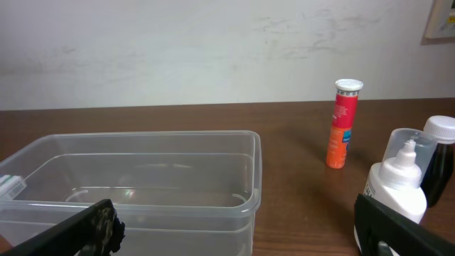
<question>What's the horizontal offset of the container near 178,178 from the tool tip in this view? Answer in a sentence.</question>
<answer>The lateral move that lines the hand up with the container near 178,178 is 7.1 centimetres to the left.</answer>
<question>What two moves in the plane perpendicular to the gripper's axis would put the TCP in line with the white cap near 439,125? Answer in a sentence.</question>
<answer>It's 22.9 centimetres to the right and 2.9 centimetres down in the gripper's frame.</answer>
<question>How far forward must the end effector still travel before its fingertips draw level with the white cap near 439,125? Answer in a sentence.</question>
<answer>For the fingertips to be even with the white cap near 439,125, the arm must advance 15.4 centimetres.</answer>
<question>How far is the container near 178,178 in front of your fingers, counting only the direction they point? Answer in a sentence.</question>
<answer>The remaining forward travel before the fingers are even with the container near 178,178 is 20.7 centimetres.</answer>
